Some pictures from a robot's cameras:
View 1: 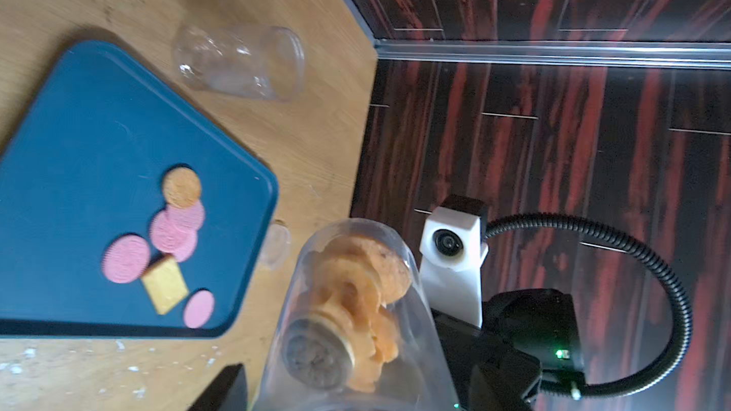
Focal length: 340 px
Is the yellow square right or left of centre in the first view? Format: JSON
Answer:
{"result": "left"}
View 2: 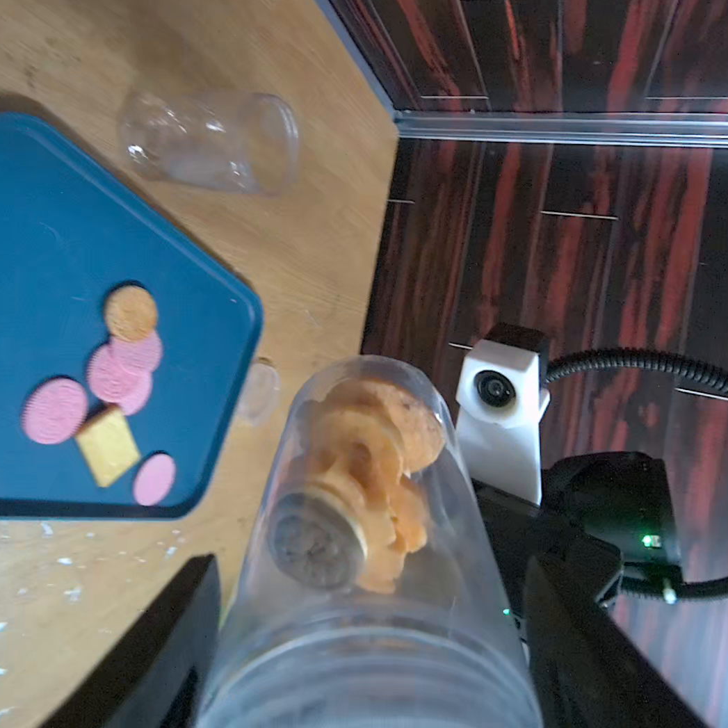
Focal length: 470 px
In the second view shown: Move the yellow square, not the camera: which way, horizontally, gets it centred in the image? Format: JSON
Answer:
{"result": "right"}
